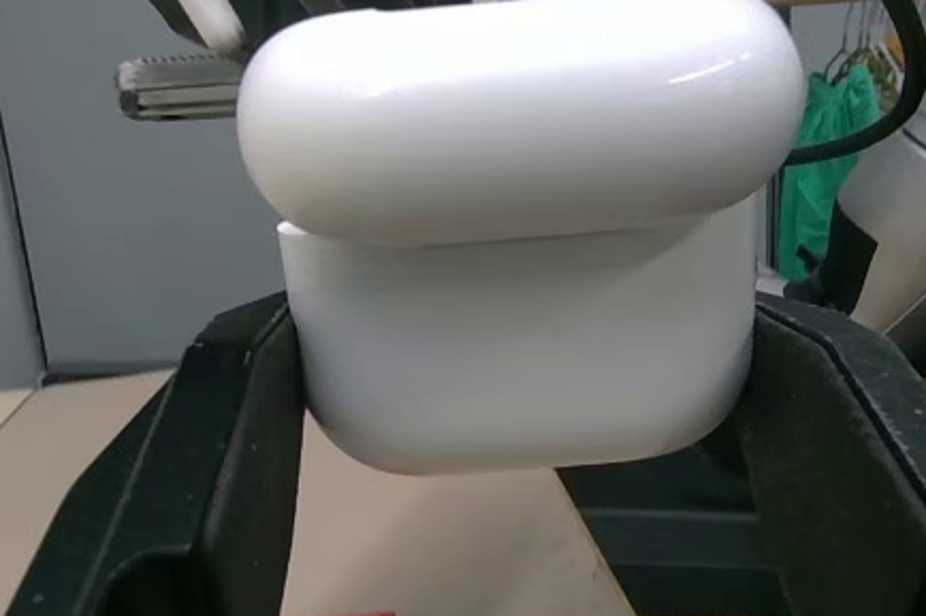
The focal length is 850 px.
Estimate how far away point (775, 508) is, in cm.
8.3
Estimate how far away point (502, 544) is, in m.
0.405
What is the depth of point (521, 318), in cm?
8.6
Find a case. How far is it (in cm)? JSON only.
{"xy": [523, 237], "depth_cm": 7.9}
